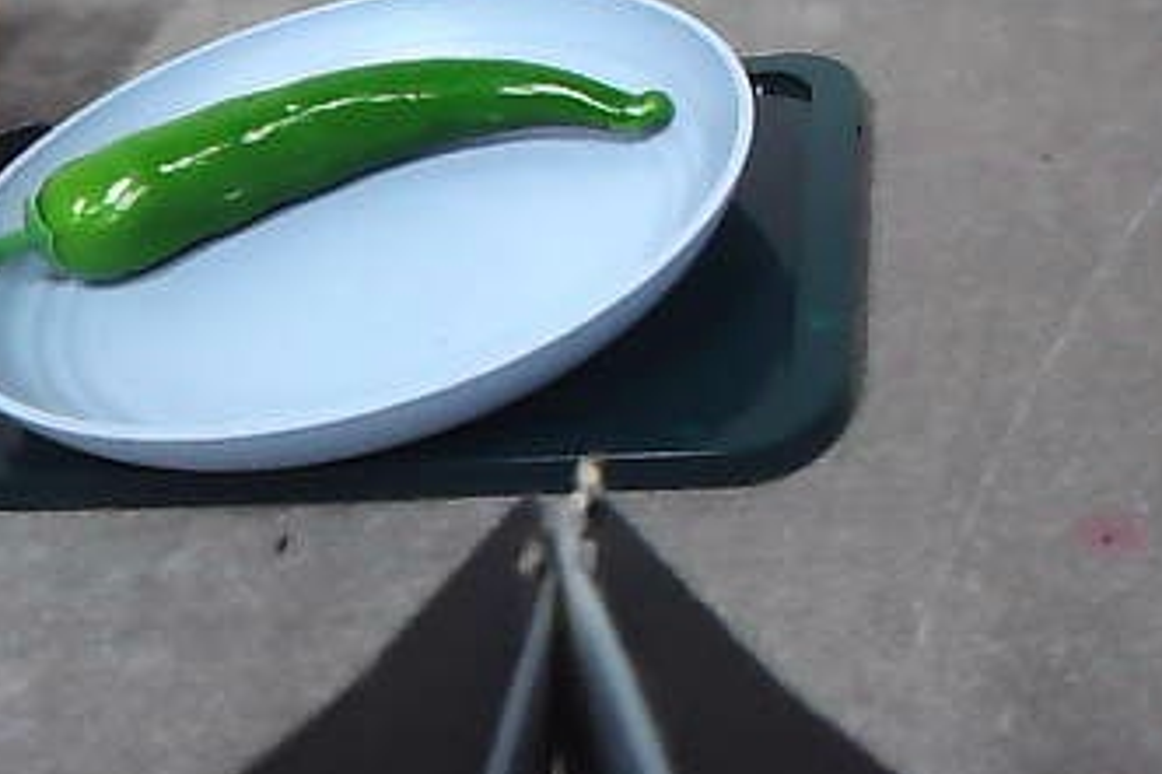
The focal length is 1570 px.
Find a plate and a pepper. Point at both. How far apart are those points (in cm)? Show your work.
Plate: at (411, 299), depth ≈ 37.6 cm
Pepper: at (225, 166), depth ≈ 40.4 cm
Gap across the image ≈ 6.0 cm
Depth gap = 40.4 − 37.6 = 2.8 cm
Straight-line distance = √(gap across the image² + depth gap²) = √(6.0² + 2.8²) = 6.6 cm
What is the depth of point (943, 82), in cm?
42.2
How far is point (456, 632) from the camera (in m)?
0.102
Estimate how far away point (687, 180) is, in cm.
37.9
